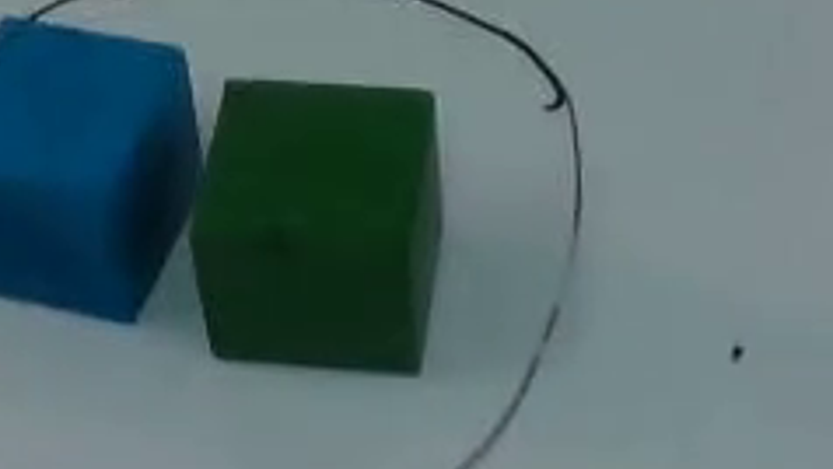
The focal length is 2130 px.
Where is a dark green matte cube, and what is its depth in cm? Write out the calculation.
Location: (316, 201)
Endpoints: (307, 362), (323, 86)
Size in pixels = sqrt((323 - 307)^2 + (362 - 86)^2) = 276 px
True size: about 6.5 cm
Depth = focal length * true size / size in pixels = 2130 * 6.5 / 276 = 50.2 cm
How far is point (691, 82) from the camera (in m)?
0.558
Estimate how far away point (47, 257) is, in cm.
50.9
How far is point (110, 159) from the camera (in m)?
0.488
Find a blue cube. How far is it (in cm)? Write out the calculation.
Location: (61, 152)
Endpoints: (30, 299), (88, 32)
Size in pixels = sqrt((88 - 30)^2 + (299 - 32)^2) = 273 px
True size: about 6.7 cm
Depth = focal length * true size / size in pixels = 2130 * 6.7 / 273 = 52.3 cm
